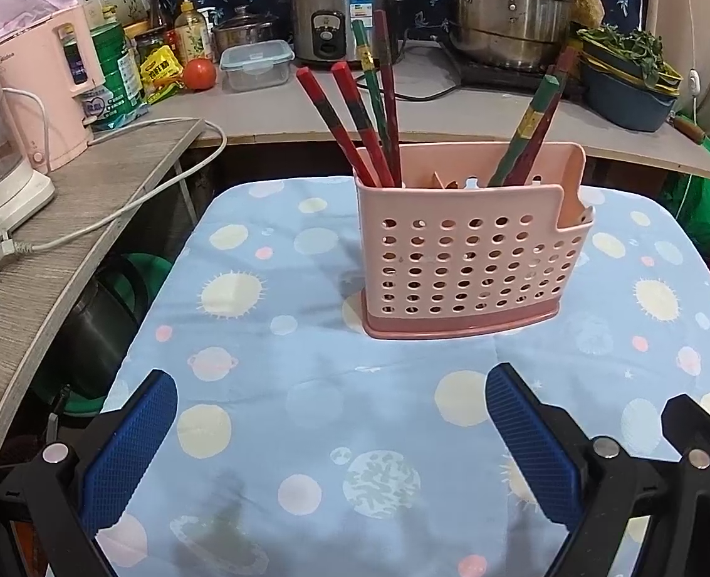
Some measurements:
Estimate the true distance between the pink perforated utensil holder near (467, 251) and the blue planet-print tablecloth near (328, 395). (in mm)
Around 149 mm.
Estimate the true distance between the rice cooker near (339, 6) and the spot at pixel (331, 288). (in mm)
Around 606 mm.
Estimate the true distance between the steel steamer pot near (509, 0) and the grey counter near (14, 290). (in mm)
Around 850 mm.
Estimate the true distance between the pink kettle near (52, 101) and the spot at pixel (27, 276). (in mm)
Around 315 mm.
